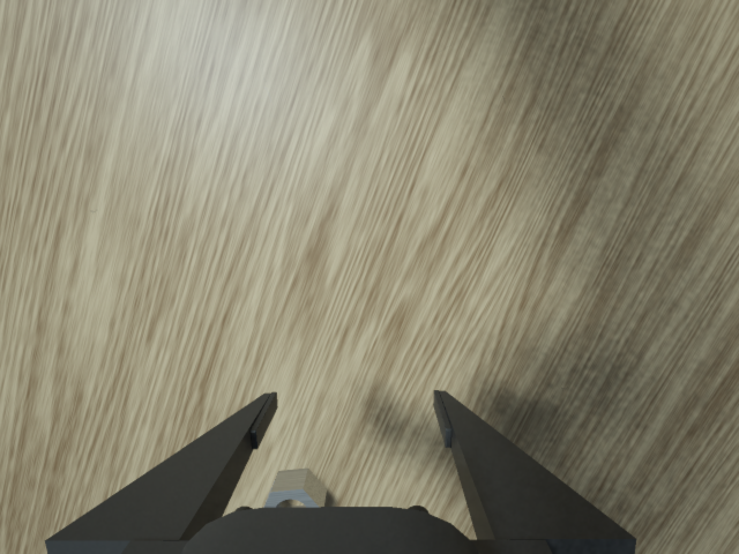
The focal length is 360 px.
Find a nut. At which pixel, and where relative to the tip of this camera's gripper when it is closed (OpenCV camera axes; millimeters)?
(296, 488), offset (-44, 94, 97)

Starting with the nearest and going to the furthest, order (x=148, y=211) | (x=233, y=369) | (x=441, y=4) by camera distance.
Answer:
(x=441, y=4) < (x=148, y=211) < (x=233, y=369)

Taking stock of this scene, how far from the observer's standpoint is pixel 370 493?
0.269m

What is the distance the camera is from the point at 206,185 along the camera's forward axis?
22.8 cm

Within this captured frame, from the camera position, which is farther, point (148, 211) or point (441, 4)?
point (148, 211)

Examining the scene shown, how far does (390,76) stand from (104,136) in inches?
7.03

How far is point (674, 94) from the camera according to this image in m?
0.213

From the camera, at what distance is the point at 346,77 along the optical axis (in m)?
0.214

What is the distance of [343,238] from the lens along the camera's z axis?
0.233 metres

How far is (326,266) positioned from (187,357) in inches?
4.59

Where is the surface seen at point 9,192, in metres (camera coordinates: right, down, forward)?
(-0.228, -0.054, 0.230)

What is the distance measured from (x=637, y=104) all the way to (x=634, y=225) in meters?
0.072

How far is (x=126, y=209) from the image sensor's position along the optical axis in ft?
0.759

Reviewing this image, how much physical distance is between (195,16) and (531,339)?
286 mm

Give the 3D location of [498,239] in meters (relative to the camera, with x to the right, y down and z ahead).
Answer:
(0.082, -0.024, 0.231)

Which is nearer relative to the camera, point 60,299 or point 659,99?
point 659,99

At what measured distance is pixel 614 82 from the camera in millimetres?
212

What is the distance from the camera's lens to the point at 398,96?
0.708ft
